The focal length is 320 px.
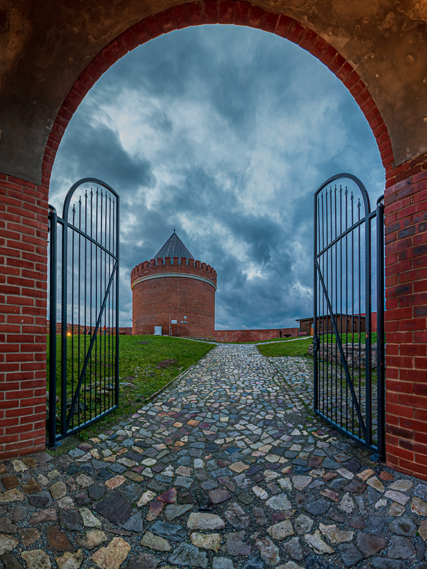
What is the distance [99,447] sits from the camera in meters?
3.75

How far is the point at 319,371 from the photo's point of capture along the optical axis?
25.5ft

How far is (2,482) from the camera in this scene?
286cm

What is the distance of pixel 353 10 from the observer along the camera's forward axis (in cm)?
312

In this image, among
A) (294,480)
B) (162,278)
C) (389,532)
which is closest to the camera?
(389,532)

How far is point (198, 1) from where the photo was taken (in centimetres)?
354

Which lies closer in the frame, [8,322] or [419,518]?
[419,518]

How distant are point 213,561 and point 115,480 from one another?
4.16 ft

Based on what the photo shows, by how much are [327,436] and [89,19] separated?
5469mm

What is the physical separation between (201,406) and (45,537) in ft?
10.8

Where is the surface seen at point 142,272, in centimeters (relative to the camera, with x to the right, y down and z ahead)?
(-686, -115, 3093)

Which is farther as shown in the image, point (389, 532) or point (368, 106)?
point (368, 106)

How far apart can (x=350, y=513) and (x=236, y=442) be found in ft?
5.50

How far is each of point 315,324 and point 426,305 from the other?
2425 mm

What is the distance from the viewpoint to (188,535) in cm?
264

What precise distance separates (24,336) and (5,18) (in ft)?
10.1

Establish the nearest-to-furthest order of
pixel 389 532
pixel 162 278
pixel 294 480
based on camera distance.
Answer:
pixel 389 532
pixel 294 480
pixel 162 278

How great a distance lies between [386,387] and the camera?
10.4 ft

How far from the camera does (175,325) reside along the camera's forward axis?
2929 centimetres

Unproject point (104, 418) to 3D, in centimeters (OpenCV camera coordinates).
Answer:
(-161, 198, 471)

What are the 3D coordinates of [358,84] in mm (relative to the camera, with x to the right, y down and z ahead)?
(1562, -2140, 3397)

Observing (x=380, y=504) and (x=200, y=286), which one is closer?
(x=380, y=504)

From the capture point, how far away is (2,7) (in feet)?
9.80
